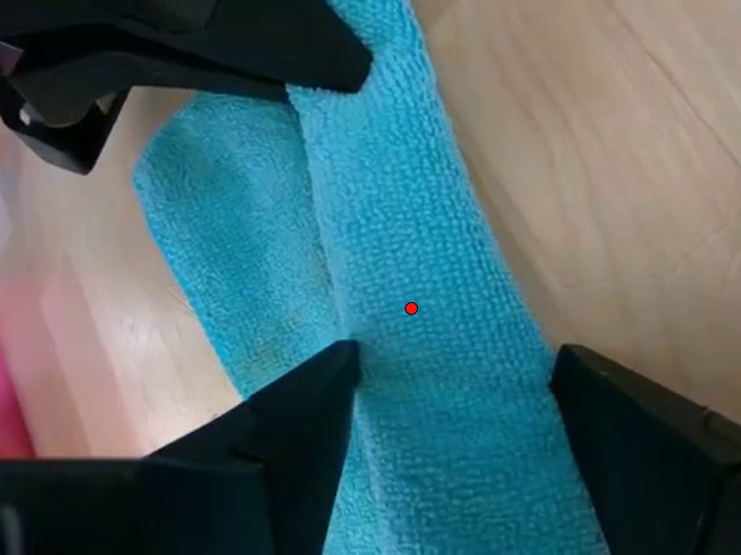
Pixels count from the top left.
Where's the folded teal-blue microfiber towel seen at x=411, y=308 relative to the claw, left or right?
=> Left
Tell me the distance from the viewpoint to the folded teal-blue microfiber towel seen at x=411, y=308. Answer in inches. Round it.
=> 4 inches
